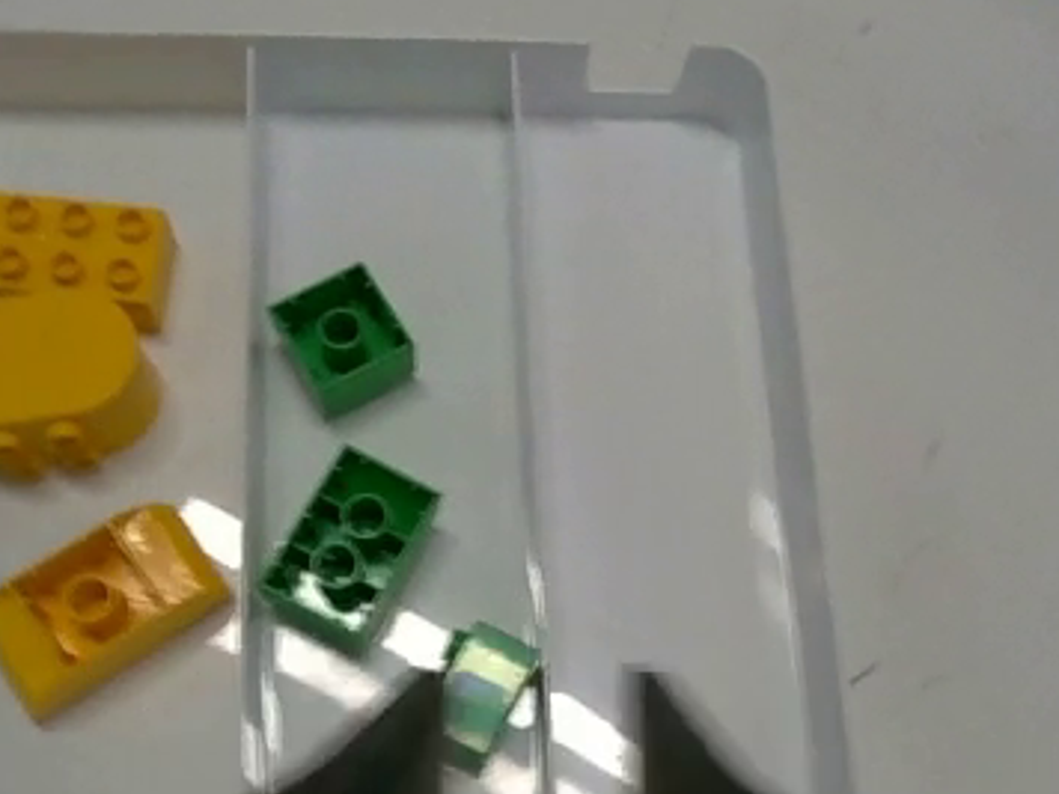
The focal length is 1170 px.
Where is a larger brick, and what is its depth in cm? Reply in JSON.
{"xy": [349, 548], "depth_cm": 32.1}
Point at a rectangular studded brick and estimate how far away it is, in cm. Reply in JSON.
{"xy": [52, 254], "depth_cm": 33.4}
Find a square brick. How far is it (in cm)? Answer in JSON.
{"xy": [343, 337], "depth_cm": 35.4}
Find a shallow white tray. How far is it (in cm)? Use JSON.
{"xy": [52, 49], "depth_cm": 34.7}
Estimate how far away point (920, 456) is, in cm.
37.7
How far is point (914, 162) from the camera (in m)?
0.407
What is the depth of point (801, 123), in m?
0.406
